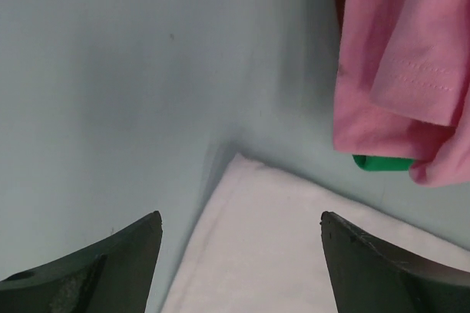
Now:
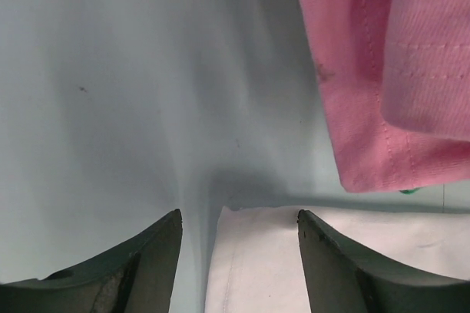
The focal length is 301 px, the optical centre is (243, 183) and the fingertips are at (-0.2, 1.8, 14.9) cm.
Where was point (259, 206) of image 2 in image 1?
[262, 162]
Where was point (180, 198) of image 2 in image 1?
[204, 146]
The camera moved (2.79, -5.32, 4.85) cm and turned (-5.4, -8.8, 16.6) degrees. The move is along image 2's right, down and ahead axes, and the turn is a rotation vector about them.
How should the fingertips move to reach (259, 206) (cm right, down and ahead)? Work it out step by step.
In image 1: (262, 162)
Lens distortion: small
With the camera's turn undone = (262, 162) rotated by (5.4, 8.8, -16.6) degrees = (298, 121)
Parallax in y = 121 - 206 = -85 px
Pixels from centre = 121 - 183 = -62 px
Depth = (focal length × move down - pixels from centre × move ahead) / parallax = (301 × (-5.32) - (-62) × 4.85) / (-85) = (-1601.32 - (-300.7)) / (-85) = -1300.62 / (-85) = 15.3 cm
Right of the camera = (x - centre x) × depth / focal length = (259 - 243) × 15.3 / 301 = 0.8 cm
Down from the camera = (y - centre y) × depth / focal length = (206 - 183) × 15.3 / 301 = 1.2 cm
From the fingertips = (right, down, depth) - fingertips = (0.8, 1.2, 15.3) - (-0.2, 1.8, 14.9) = (1.0, -0.6, 0.4) cm
Would the fingertips close on that exact spot? maybe
